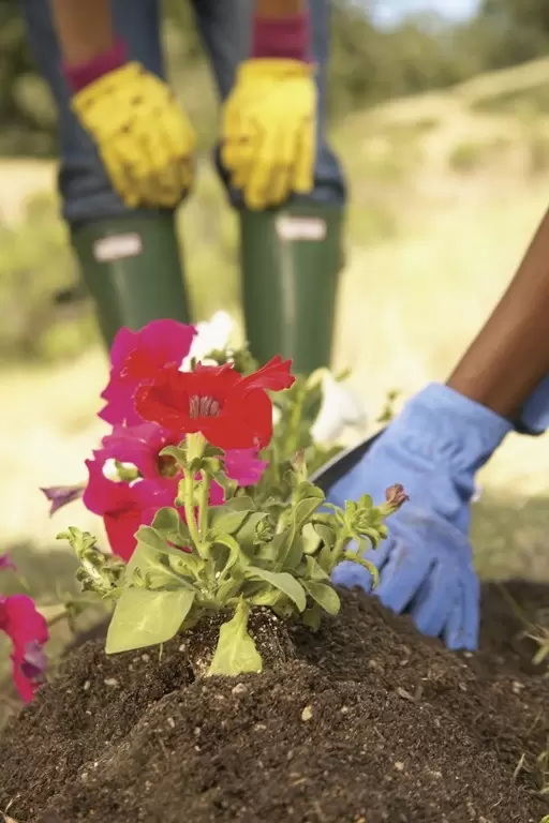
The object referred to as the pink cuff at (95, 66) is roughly 0.08 m long.
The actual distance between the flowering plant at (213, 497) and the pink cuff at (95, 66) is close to 0.82 m.
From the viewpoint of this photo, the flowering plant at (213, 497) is 1.02 m away.
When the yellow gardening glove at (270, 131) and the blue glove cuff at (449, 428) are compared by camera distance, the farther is the yellow gardening glove.
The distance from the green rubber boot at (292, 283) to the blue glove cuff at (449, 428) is 0.51 m.
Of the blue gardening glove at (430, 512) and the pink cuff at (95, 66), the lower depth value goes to the blue gardening glove.
